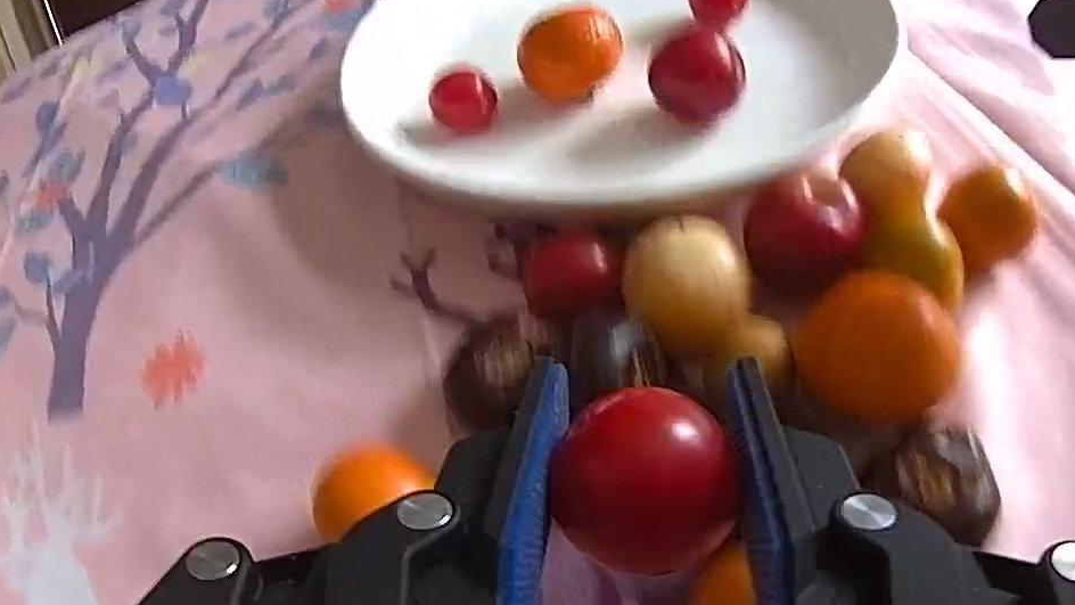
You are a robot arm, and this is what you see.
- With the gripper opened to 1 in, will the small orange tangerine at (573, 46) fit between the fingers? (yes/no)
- No.
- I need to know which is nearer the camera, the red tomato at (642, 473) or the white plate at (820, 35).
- The red tomato.
